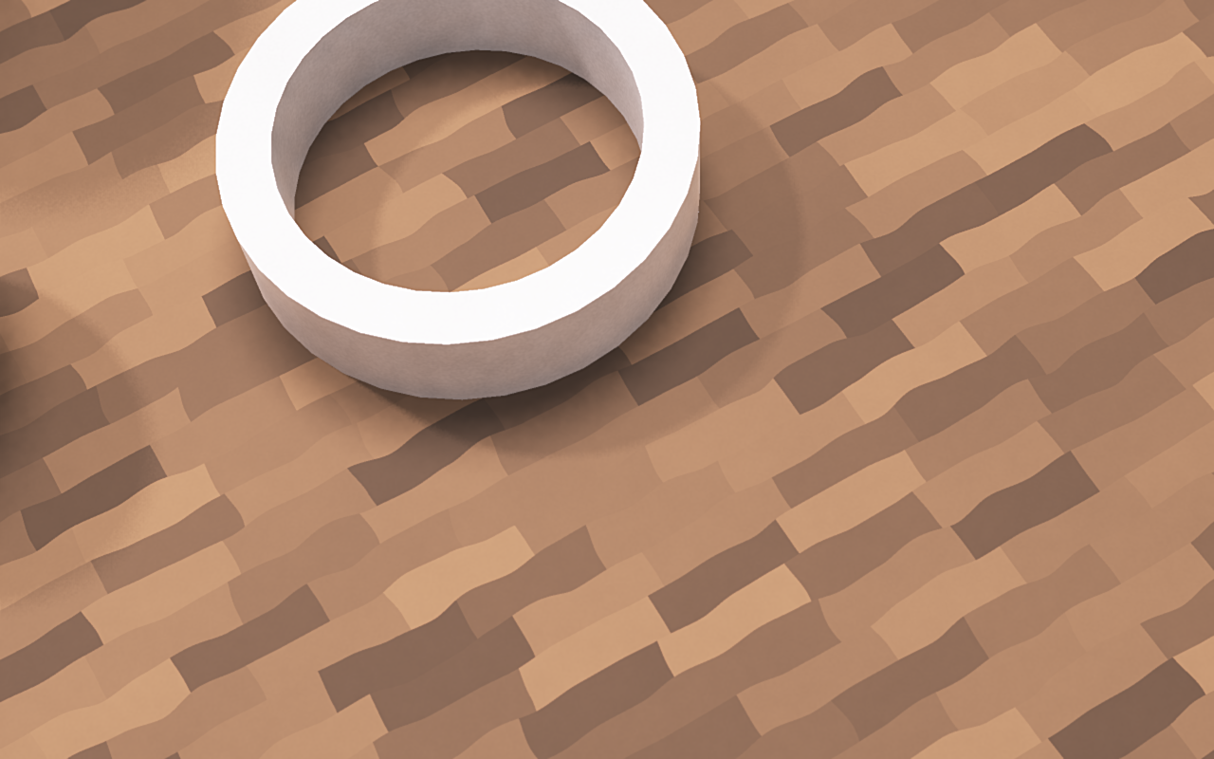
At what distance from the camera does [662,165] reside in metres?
0.362

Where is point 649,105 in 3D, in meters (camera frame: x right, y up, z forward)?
(0.009, 0.055, 0.369)

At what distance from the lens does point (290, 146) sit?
38.6 centimetres

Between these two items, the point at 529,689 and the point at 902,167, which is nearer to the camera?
the point at 529,689

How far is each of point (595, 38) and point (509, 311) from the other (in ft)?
0.231

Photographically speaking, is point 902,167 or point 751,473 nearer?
point 751,473

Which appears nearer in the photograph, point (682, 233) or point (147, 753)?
point (147, 753)

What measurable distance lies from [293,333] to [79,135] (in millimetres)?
74

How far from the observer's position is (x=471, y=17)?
0.397 meters

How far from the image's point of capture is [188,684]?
13.52 inches

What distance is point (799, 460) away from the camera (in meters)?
0.358

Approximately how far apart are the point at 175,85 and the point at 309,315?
84mm

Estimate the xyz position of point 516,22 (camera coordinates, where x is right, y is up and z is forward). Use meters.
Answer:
(-0.020, 0.078, 0.396)

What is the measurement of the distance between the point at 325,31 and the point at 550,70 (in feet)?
0.169

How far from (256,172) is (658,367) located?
0.090m

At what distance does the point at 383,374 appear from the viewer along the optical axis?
0.363m

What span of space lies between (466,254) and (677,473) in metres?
0.067

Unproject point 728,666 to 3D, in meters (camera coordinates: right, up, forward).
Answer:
(0.023, -0.054, 0.340)

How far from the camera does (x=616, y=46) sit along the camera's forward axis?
1.237ft

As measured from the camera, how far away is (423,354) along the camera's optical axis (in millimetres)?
351

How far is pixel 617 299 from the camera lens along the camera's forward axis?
0.356m
